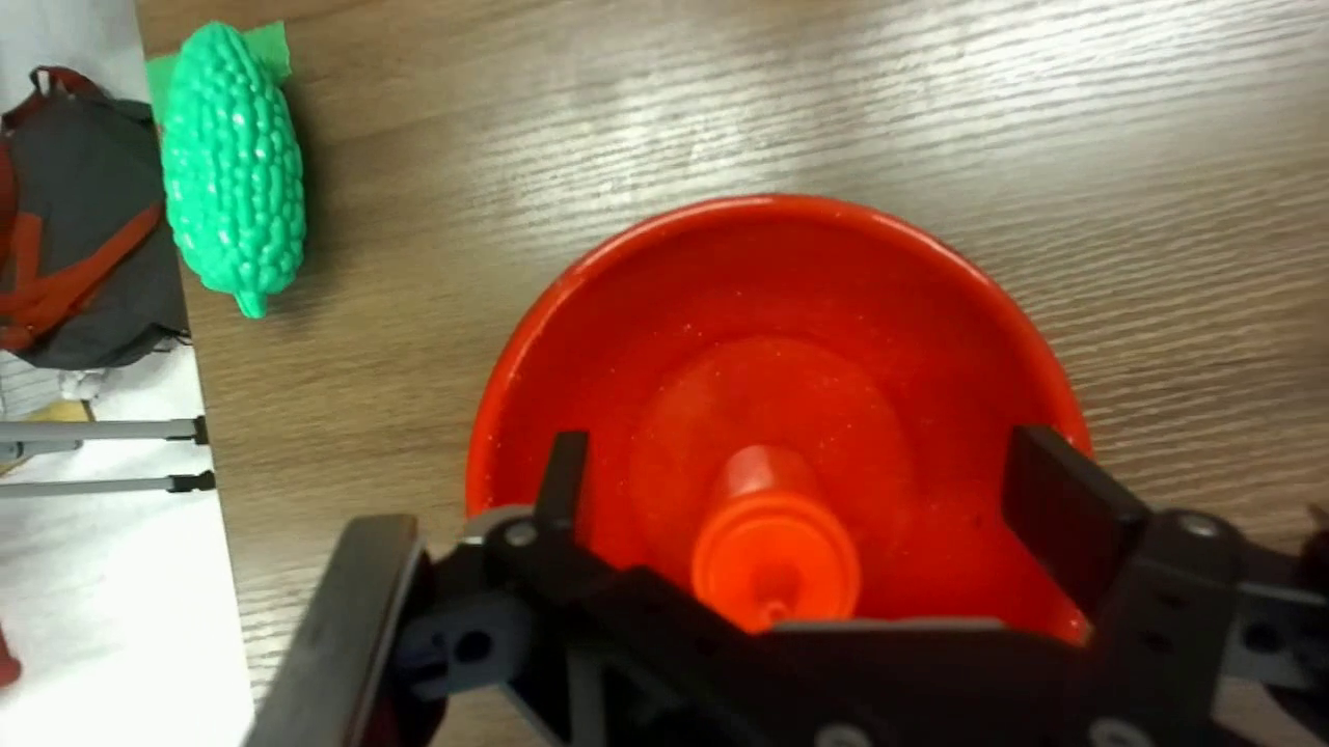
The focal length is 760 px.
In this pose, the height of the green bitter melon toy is 4.1cm.
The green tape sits 28.2cm from the camera.
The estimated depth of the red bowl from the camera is 23.8cm.
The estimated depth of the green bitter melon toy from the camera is 24.3cm.
